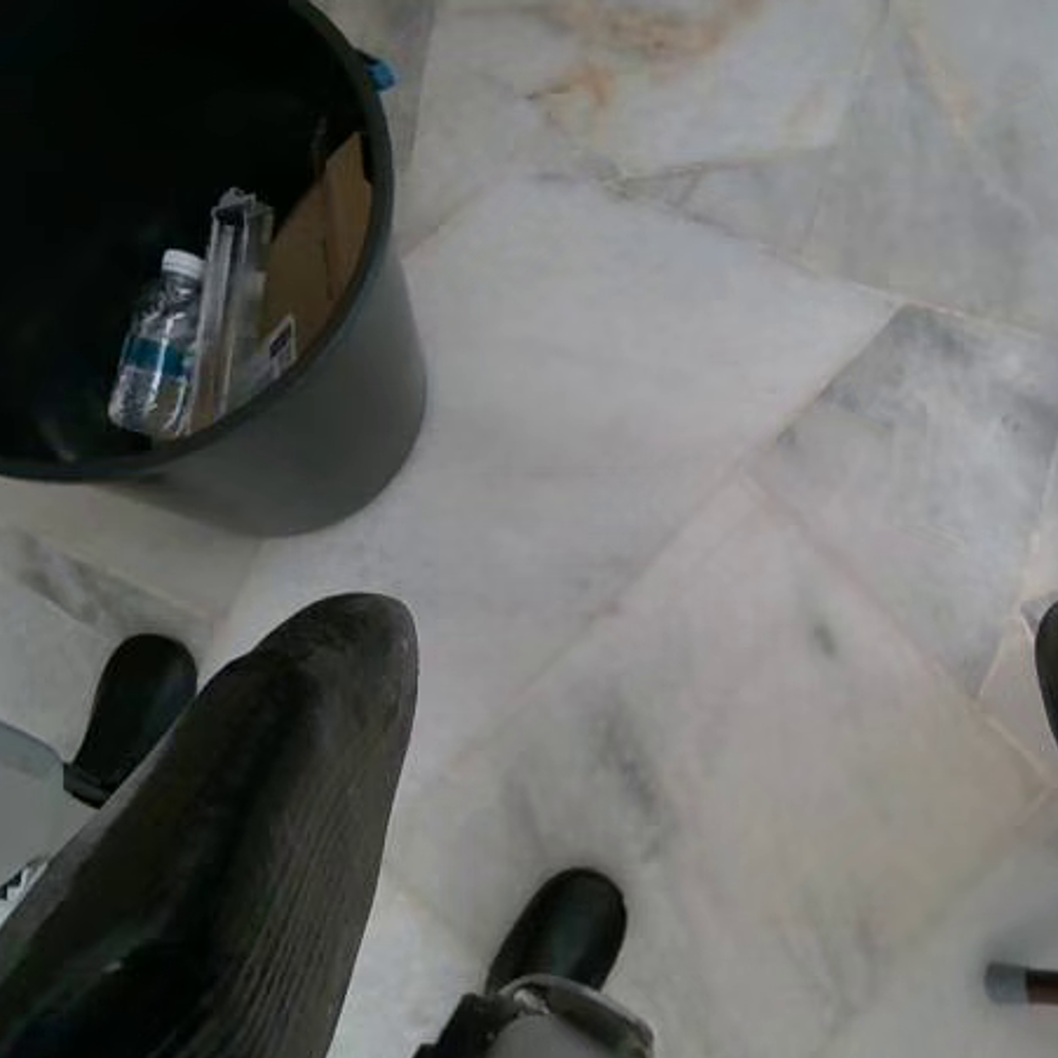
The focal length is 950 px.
[request] Can the hand, opened 3 centimeters, get around the small bottle?
[reply] Nope.
[request] Can u tell how long the small bottle is
Roughly is fine.
[reply] 13 centimeters.
